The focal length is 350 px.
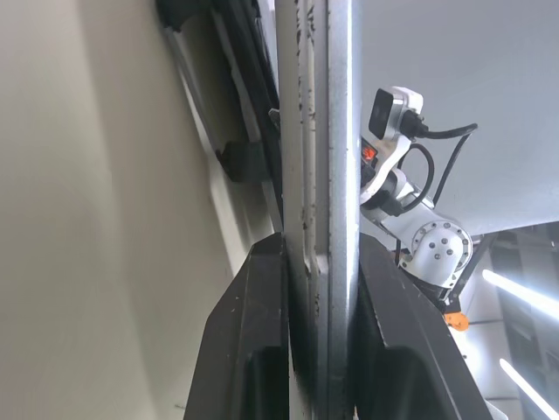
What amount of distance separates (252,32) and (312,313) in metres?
0.27

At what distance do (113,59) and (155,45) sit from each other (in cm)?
5.6

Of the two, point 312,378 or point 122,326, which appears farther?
point 122,326

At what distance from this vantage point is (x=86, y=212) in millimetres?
147

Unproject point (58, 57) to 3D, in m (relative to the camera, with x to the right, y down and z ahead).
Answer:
(-0.098, -0.066, 0.149)

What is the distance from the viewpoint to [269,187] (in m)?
0.31

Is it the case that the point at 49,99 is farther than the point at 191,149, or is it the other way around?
the point at 191,149

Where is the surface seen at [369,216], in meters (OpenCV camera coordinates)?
(0.103, 0.009, 0.398)

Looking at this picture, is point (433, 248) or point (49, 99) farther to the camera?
point (433, 248)

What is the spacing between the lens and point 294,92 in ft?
0.21

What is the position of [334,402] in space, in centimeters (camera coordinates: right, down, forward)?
(1.1, 3.7, 6.6)

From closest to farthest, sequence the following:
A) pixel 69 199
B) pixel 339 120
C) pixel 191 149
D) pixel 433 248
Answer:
pixel 339 120 → pixel 69 199 → pixel 191 149 → pixel 433 248

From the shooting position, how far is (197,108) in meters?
0.27

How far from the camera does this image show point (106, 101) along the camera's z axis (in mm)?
175

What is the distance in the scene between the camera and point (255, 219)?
35.1 centimetres

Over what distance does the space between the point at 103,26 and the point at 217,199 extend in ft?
0.46

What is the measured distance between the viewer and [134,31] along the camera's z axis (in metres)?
0.21

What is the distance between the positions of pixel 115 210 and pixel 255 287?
0.12m

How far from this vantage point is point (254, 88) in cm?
28.6

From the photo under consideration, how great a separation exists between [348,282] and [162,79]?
223 mm

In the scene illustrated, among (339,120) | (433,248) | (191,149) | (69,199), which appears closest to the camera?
(339,120)

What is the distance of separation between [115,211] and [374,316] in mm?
142

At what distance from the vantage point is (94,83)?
16.9 centimetres
